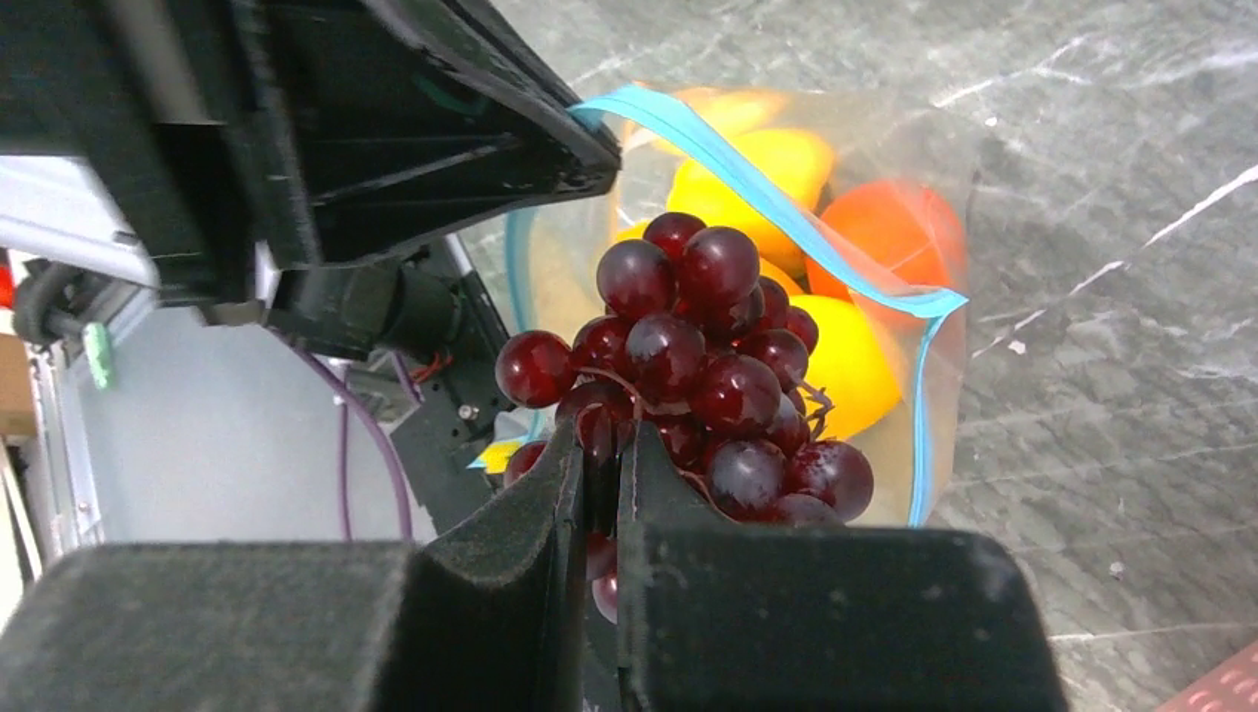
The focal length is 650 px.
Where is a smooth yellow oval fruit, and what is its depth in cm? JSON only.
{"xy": [849, 370], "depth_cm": 28.3}
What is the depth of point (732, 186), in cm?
16.2
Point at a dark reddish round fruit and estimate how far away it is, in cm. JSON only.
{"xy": [534, 374], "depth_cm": 15.8}
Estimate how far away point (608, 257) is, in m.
0.164
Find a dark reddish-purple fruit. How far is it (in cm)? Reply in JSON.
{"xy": [718, 273], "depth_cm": 15.9}
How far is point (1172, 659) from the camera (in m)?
0.283
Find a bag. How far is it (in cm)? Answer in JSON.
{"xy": [884, 159], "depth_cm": 37.7}
